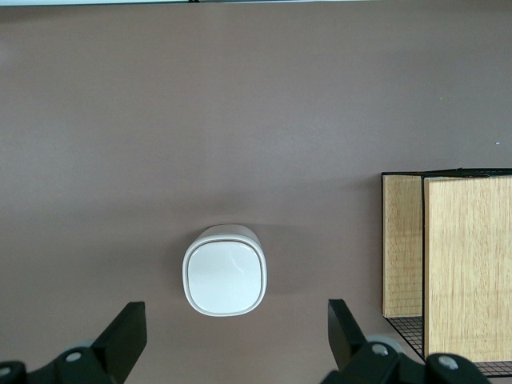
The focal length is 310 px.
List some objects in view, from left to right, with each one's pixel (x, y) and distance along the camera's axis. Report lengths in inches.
1. white plastic container: [224, 274], 19.2 in
2. wooden box: [447, 234], 18.2 in

